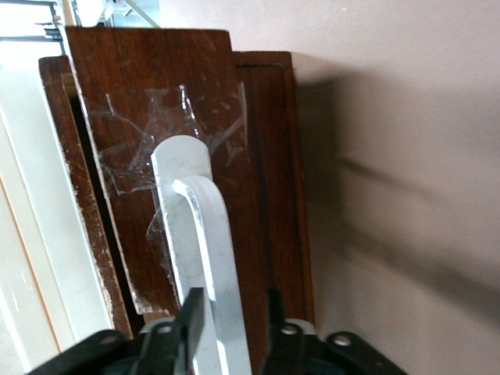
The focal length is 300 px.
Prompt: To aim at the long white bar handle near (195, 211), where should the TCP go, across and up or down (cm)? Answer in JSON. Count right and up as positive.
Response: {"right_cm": -1.4, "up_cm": 4.7}

